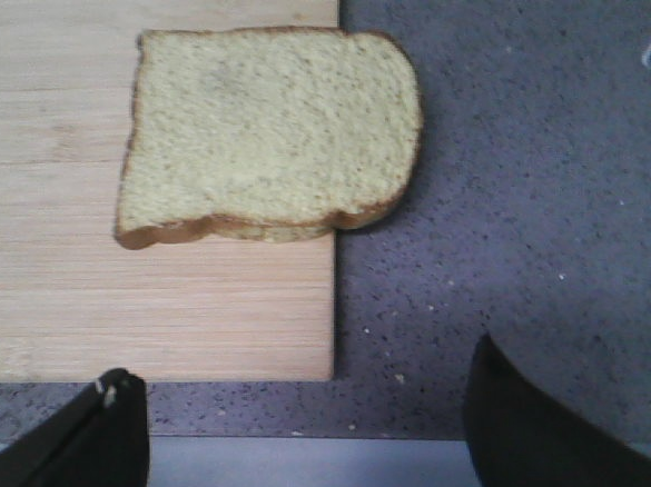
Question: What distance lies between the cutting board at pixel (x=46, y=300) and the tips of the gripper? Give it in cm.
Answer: 18.7 centimeters

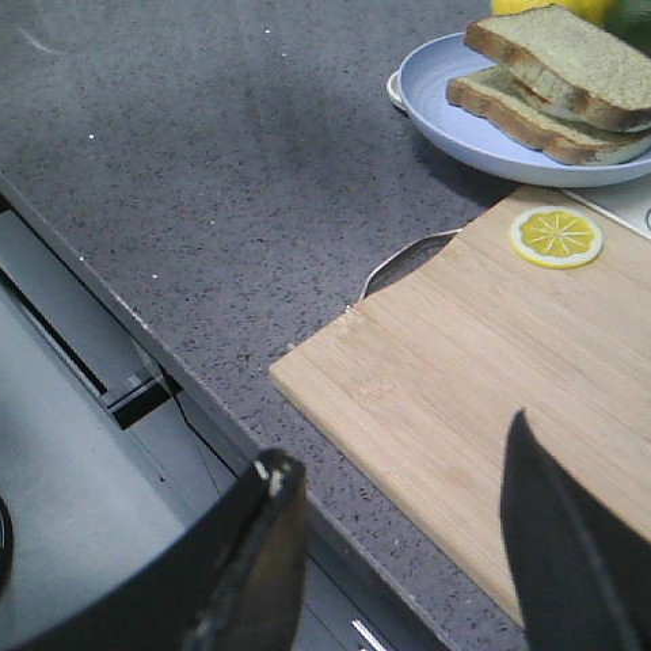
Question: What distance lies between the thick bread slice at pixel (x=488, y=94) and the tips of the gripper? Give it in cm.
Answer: 44.2 centimeters

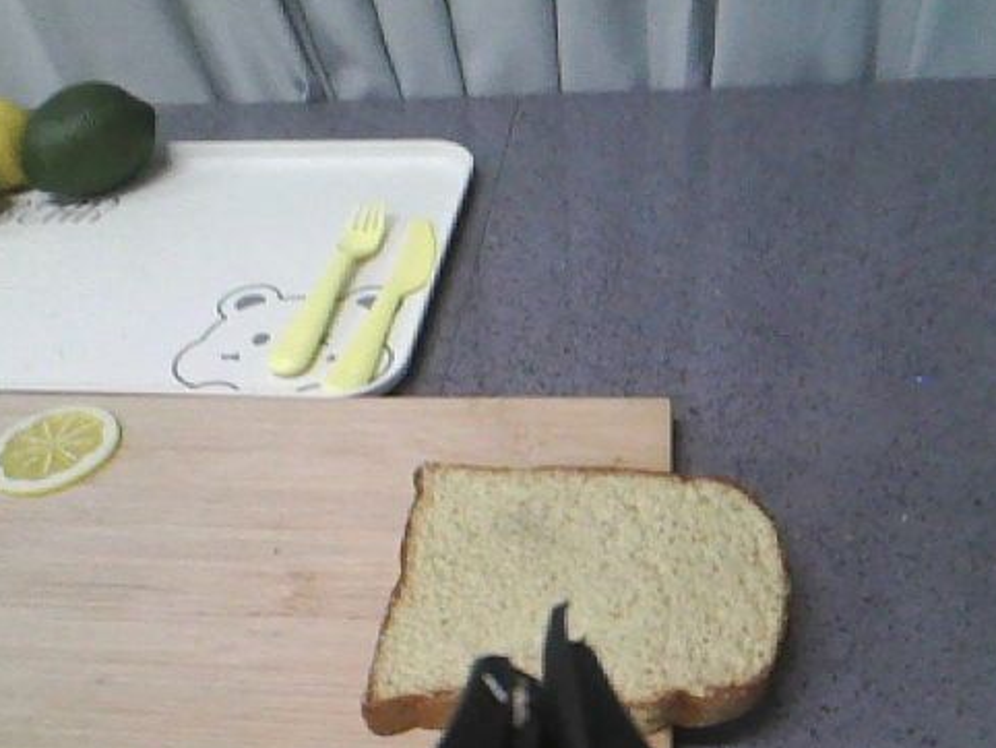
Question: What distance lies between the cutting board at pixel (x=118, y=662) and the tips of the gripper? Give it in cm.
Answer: 30.5 centimeters

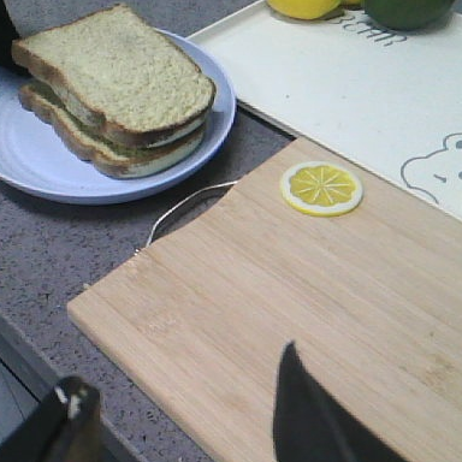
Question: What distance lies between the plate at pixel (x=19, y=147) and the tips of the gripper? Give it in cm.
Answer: 41.3 centimeters

